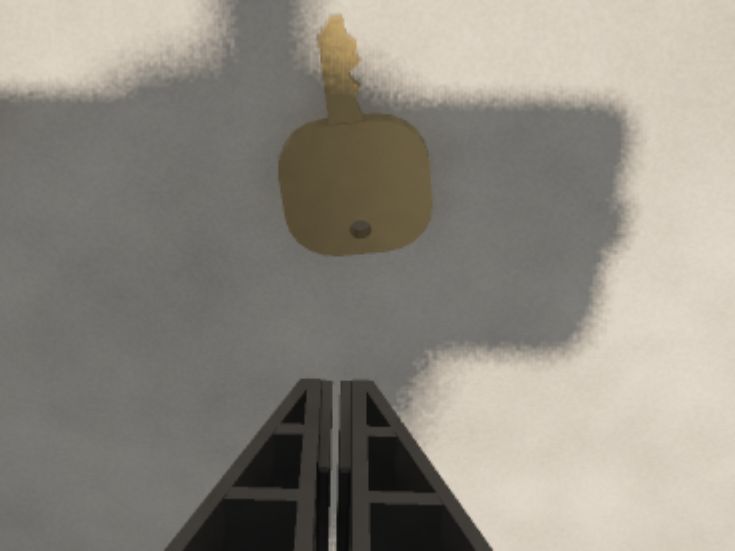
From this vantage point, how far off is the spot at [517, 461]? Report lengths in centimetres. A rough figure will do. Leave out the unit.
22
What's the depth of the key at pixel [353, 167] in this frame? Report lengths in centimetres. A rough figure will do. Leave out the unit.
17
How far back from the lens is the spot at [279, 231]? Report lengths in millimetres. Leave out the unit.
186
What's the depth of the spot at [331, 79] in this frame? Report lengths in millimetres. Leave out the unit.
166
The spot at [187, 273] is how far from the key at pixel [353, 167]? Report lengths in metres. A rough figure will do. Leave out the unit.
0.04
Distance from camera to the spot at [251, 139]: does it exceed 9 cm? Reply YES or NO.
YES
